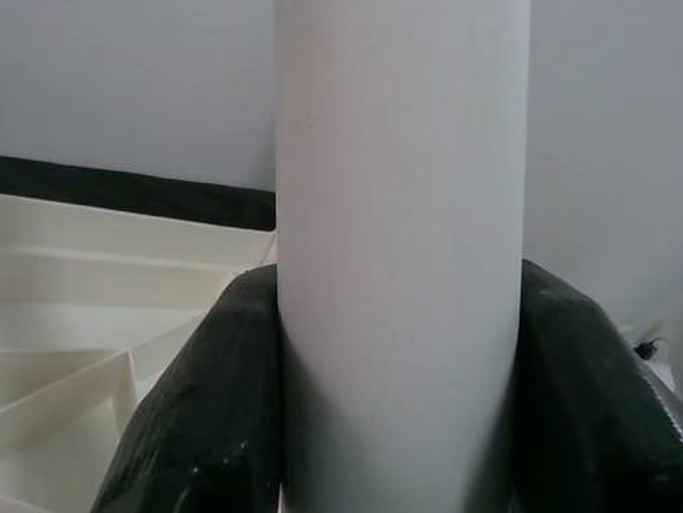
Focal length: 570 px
**Question:** How far would I have to move to get from the point at (387, 397) to the point at (553, 337) in a straight line? (Unit: cm)
**Answer:** 2.1

**Question:** How far is the point at (553, 337) from me, looking through this camera? (Unit: cm)
**Answer:** 6.7

**Question:** What's the depth of the point at (387, 397) in this frame? (Unit: cm)
**Answer:** 6.7

**Question:** Guess how far the point at (509, 24) is from the lens. (Unit: cm)
**Answer:** 6.7

**Question:** Given 5 cm, is the point at (385, 171) nearer the camera than that? True or false?
**Answer:** False.

**Question:** depth of the point at (405, 216)
(Unit: cm)
**Answer:** 6.5

**Question:** What's the as-the-crow-flies distance from the point at (549, 401) to the point at (284, 13)? (Unit: cm)
**Answer:** 5.6

**Question:** How long would a straight line from the point at (405, 216) to the point at (509, 24) be? (Unit: cm)
**Answer:** 2.7

